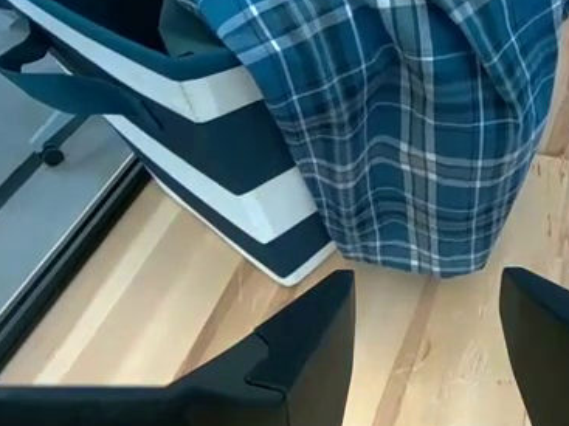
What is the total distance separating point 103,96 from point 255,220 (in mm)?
120

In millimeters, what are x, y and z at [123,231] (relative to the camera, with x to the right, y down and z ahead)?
(-160, 19, 545)

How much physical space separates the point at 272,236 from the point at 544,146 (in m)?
0.33

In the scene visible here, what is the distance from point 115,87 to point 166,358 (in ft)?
0.81

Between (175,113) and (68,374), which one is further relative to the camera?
(68,374)

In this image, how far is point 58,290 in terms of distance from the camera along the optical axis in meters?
0.52

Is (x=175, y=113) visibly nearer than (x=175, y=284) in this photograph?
Yes

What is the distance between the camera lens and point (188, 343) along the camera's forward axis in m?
0.46

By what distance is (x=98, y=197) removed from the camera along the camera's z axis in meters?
0.56

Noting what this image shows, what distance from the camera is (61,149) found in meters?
2.13

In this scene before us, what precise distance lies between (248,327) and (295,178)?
6.71 inches

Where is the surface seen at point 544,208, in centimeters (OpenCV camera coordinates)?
(25.6, -0.4, 46.0)

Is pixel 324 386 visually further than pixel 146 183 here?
No

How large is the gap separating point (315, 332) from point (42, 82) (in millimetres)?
301

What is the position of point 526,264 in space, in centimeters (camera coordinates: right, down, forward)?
(22.1, 4.7, 43.0)

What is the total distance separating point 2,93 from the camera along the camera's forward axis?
8.014 feet

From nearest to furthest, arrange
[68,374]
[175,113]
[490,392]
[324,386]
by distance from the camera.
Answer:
[324,386] → [175,113] → [490,392] → [68,374]

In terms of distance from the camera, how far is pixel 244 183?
31.9cm

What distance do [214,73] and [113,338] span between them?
0.31 metres

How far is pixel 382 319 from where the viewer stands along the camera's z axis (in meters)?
0.43

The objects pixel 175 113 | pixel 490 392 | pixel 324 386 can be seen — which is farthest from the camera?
pixel 490 392

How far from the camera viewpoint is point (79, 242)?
0.53m

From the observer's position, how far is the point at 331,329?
0.264 ft
